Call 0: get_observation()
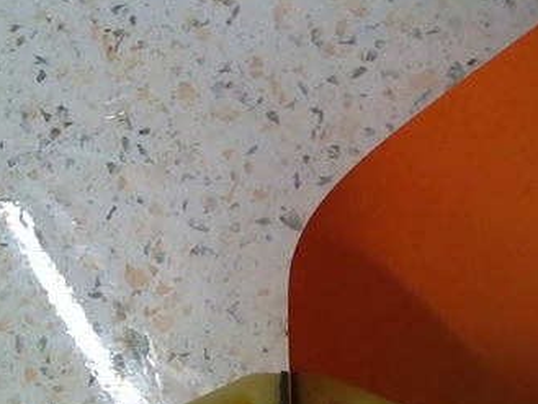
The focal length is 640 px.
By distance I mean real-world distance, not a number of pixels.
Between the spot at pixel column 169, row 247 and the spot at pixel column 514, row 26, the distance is 8 centimeters.
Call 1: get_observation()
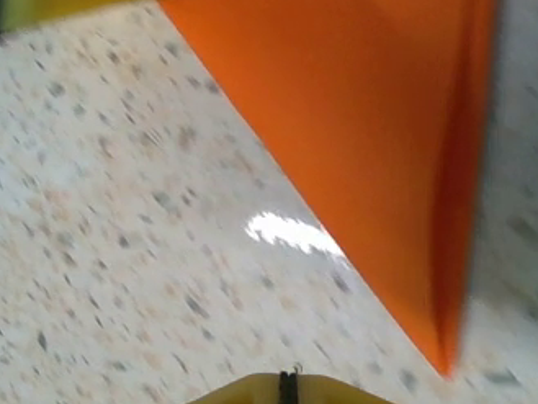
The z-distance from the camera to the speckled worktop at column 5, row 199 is 17 centimeters.
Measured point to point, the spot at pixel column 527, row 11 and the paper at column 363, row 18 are 3 centimeters apart.
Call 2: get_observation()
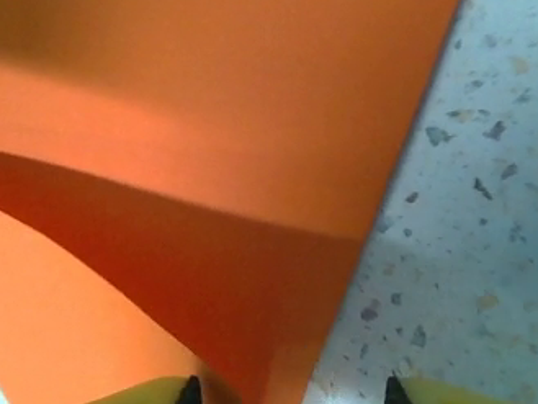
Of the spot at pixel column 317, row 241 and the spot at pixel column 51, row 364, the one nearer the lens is the spot at pixel column 317, row 241.
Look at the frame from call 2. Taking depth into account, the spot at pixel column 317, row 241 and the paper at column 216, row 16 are 5 centimeters apart.
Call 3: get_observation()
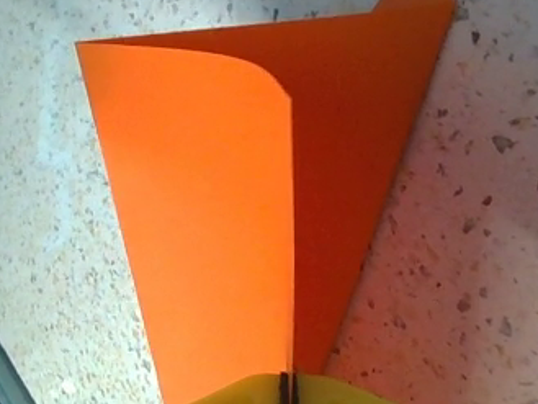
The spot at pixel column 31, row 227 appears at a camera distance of 32 centimeters.
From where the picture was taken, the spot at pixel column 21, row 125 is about 32 centimeters away.
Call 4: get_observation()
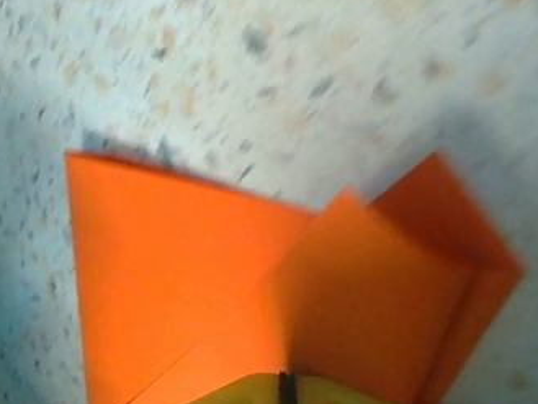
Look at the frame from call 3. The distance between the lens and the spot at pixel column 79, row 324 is 29 centimeters.
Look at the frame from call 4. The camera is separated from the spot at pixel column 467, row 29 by 7 centimeters.
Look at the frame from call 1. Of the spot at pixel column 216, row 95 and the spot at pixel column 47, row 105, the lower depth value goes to the spot at pixel column 216, row 95.
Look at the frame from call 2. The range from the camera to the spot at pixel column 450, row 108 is 11 centimeters.
